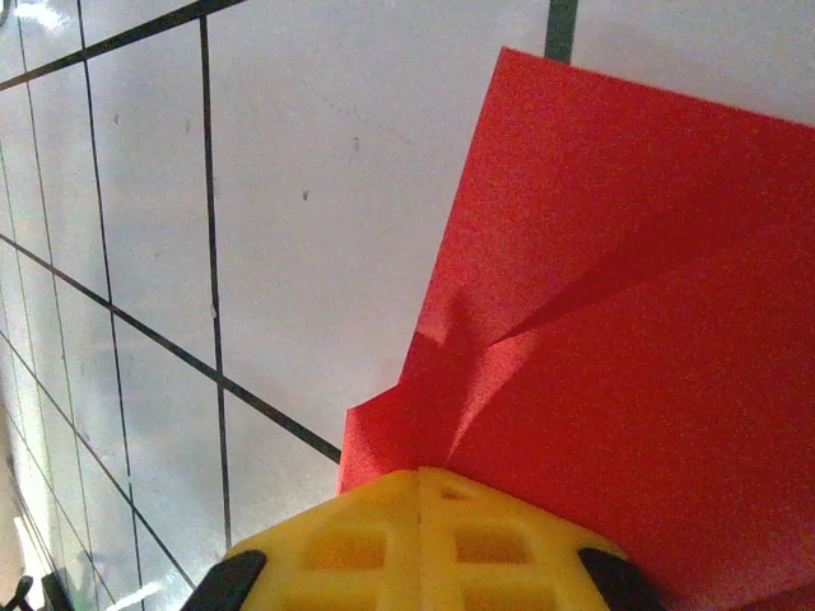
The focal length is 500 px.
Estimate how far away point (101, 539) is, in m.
0.306
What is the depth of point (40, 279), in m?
0.311
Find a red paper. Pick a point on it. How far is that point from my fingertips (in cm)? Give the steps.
Where the fingertips would meet: pixel (418, 496), depth ≈ 9.3 cm
Red paper: pixel (609, 362), depth ≈ 6.2 cm
Forward = object depth - fingertip depth = 6.2 - 9.3 = -3.1 cm
Right of the fingertips ≈ 2.3 cm
Down from the fingertips ≈ -2.8 cm
Total distance = sqrt(forward^2 + right^2 + down^2) = sqrt((-3.1)^2 + 2.3^2 + (-2.8)^2) = 4.8 cm
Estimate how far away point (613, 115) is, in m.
0.057
